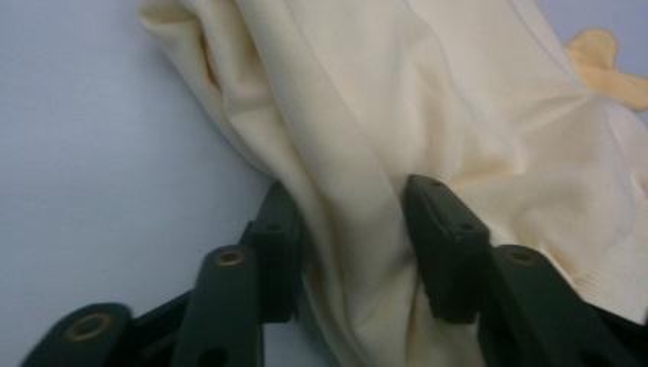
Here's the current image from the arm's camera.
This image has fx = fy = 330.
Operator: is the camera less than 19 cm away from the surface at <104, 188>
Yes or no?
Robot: yes
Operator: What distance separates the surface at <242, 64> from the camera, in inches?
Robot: Estimated at 3.2 in.
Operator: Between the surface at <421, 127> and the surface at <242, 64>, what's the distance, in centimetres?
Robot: About 5.2 cm.
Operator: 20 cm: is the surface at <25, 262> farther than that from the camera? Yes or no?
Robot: no
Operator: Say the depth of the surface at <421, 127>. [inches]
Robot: About 3.8 in from the camera.
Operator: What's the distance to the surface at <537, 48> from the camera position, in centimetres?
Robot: Roughly 12.6 cm from the viewpoint.
